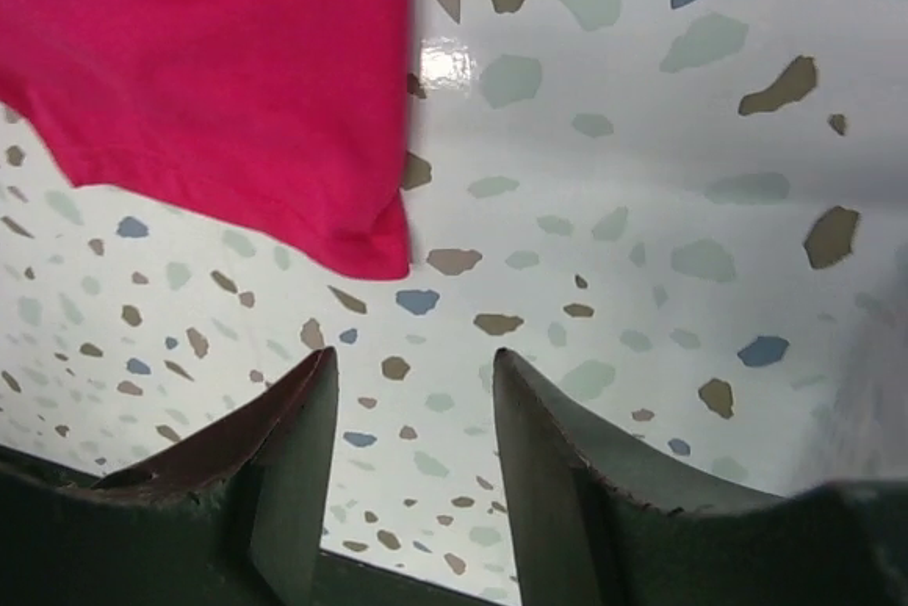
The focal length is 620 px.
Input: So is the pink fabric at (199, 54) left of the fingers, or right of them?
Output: left
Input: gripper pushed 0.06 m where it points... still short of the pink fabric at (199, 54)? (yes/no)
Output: yes
